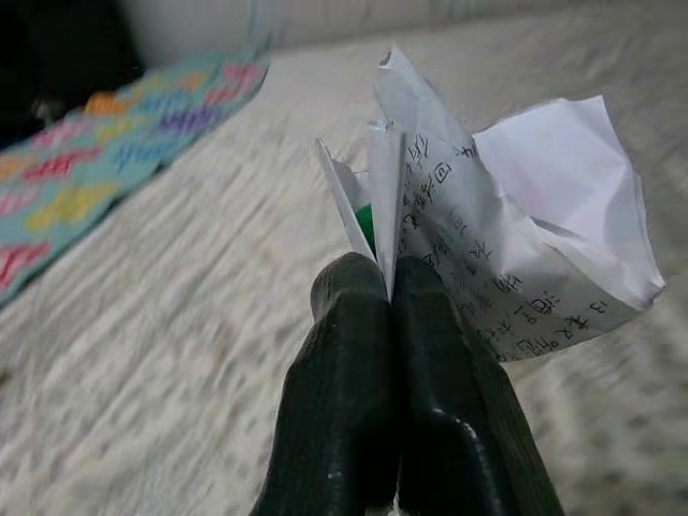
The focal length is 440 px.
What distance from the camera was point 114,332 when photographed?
0.370 m

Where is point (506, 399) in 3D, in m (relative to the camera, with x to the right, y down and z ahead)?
(0.023, 0.020, 0.063)

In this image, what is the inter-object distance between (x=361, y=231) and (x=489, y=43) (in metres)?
0.985

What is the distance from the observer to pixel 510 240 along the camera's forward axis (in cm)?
9.1

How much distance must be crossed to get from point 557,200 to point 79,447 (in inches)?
12.23

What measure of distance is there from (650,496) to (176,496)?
230 millimetres

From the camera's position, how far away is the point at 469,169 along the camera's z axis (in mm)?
95

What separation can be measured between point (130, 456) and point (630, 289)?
0.281m

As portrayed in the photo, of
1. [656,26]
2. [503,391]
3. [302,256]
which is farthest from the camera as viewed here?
[656,26]

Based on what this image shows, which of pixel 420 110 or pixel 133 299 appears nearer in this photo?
pixel 420 110

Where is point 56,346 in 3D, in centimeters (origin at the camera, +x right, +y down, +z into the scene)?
(-24.3, 7.7, 37.1)

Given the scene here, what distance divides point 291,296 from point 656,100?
51.8cm

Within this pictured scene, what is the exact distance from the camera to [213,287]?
393mm

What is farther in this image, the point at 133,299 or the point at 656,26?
the point at 656,26

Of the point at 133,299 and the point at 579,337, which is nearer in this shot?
the point at 579,337

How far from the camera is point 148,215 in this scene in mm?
554

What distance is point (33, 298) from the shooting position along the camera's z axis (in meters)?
0.447

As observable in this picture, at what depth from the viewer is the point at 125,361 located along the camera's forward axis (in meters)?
0.336

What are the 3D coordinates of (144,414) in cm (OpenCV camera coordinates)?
(-13.1, 10.4, 28.9)

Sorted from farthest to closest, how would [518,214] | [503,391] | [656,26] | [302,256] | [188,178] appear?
[656,26] > [188,178] > [302,256] > [518,214] > [503,391]

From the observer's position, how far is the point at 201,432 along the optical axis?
0.267 m

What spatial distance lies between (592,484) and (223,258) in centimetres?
34.1

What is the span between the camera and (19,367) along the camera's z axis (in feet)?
1.178
